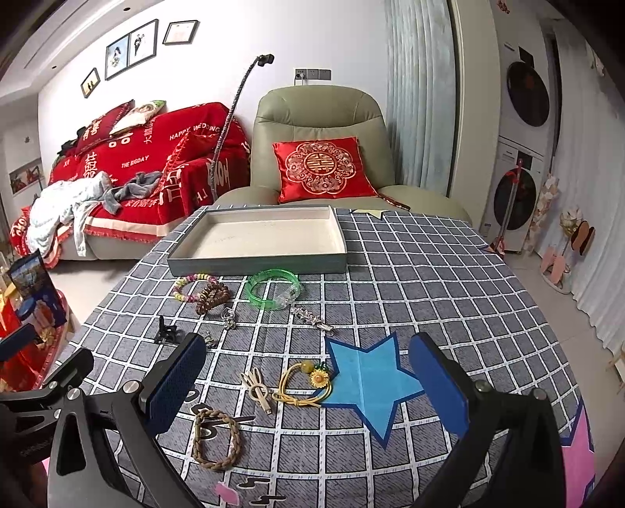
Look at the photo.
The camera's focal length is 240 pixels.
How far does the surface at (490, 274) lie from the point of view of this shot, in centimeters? 35.8 cm from the camera.
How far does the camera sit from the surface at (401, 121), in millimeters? That's 1185 mm.
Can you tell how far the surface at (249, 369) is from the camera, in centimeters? The depth is 23.2 cm.
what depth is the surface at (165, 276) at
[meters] The camera is 0.370 m from the surface at (165, 276).
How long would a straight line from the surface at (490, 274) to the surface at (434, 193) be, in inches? They're about 26.0 in apart.
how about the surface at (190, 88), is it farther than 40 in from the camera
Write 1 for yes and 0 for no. 1
